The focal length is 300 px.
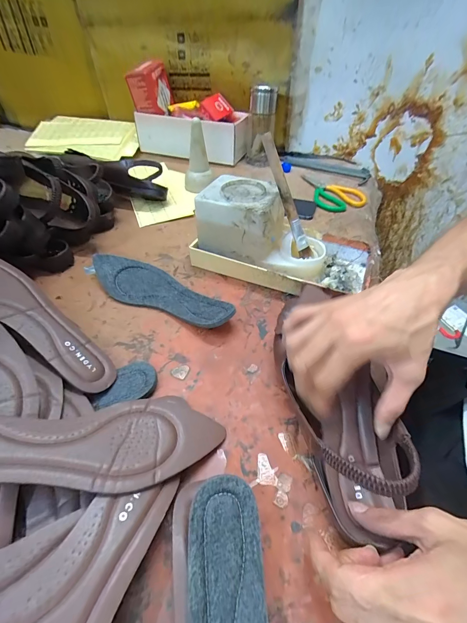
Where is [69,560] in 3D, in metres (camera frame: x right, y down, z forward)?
(-0.112, 0.170, 0.205)

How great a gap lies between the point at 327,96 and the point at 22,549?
0.988m

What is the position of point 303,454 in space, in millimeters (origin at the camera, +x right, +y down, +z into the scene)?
(70, 143, 300)

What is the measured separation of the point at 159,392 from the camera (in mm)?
344

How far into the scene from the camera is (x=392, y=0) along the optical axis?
629mm

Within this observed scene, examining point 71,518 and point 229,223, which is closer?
point 71,518

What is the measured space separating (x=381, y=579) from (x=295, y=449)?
0.424 feet

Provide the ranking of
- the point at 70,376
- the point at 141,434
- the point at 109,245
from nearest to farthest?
the point at 141,434
the point at 70,376
the point at 109,245

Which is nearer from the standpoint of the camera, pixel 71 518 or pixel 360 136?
pixel 71 518

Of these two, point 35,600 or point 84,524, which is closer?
point 35,600

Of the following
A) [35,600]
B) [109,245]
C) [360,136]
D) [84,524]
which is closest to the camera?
[35,600]

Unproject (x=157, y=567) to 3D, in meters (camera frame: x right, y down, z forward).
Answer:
(-0.060, 0.203, 0.237)

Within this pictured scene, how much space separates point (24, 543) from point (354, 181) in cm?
85.4

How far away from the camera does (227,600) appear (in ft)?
0.675

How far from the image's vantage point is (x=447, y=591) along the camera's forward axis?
164mm

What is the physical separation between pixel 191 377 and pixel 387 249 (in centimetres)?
88.7

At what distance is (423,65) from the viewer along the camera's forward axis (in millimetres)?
679

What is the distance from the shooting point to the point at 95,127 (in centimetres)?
85.6

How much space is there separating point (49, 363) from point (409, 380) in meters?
0.351

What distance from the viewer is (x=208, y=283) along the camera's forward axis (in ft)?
1.583

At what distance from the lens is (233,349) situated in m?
0.387

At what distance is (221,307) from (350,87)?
2.335ft

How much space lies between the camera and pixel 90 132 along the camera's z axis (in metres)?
0.873
